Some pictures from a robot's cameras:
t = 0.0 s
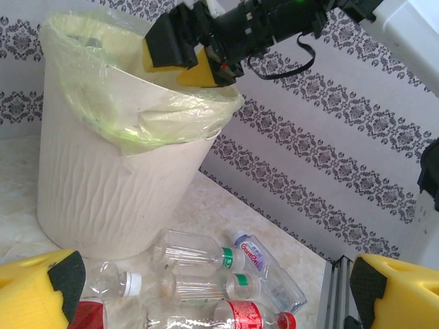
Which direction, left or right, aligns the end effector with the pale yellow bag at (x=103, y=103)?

left

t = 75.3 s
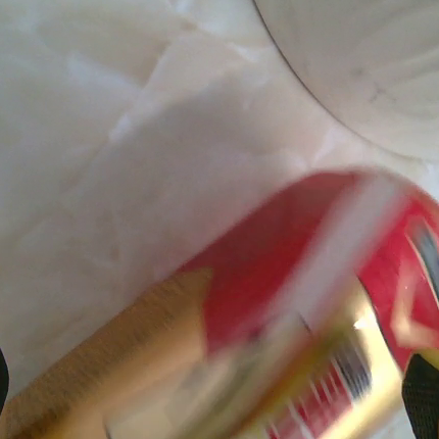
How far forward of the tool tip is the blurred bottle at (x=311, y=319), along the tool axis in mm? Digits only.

7

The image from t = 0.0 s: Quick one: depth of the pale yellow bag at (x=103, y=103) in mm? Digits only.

270

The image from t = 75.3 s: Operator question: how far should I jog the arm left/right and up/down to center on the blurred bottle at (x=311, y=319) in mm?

26 right, then 8 up

